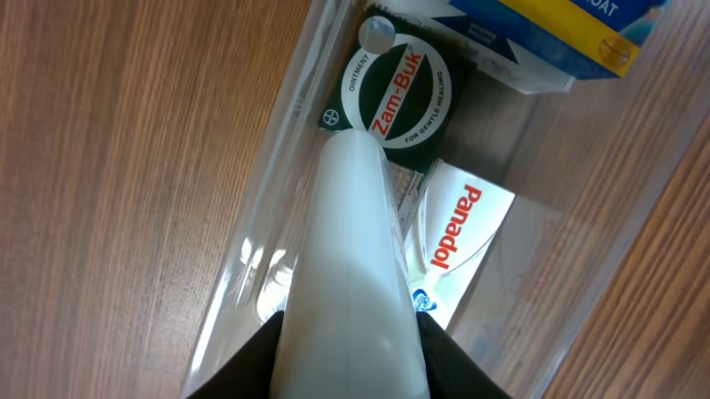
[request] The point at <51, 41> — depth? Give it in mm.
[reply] Roughly 195mm.
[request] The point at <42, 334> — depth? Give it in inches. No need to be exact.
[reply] Somewhere near 9in.
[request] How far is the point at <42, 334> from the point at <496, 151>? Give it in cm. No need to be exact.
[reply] Somewhere around 31cm.
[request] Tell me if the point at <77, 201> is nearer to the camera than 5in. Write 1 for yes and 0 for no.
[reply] 0
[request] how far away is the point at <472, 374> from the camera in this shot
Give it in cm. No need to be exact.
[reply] The depth is 6cm.
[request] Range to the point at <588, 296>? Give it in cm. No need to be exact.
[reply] It's about 25cm away.
